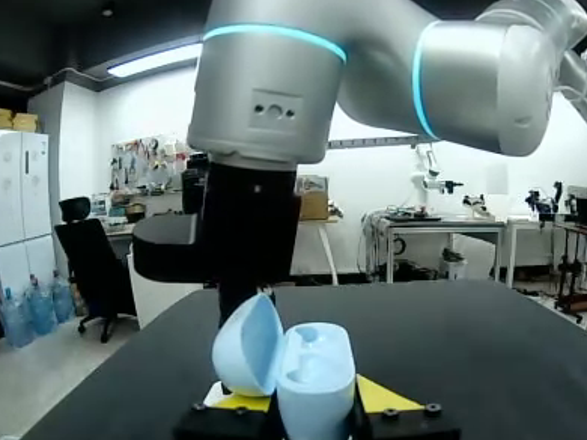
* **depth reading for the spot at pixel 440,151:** 2.85 m
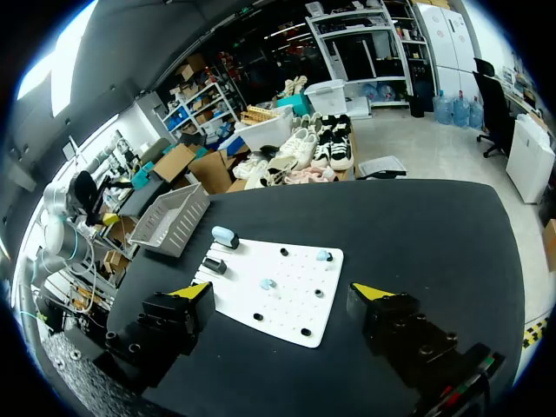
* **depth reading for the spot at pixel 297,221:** 0.37 m
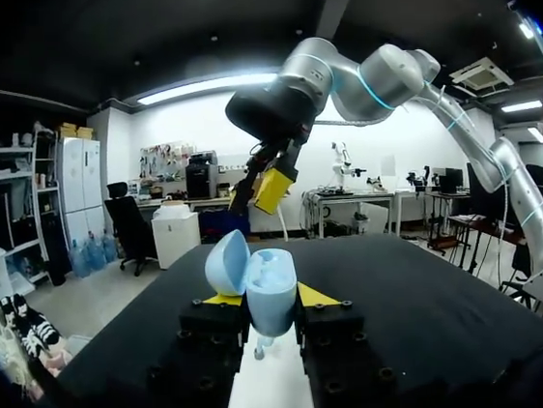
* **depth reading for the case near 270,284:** 0.08 m
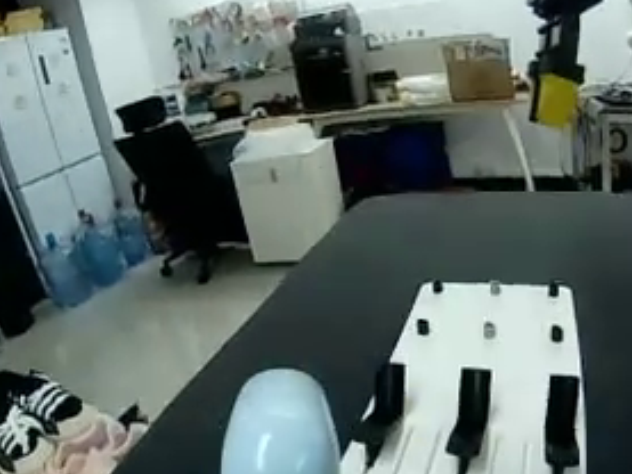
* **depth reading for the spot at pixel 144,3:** 3.60 m
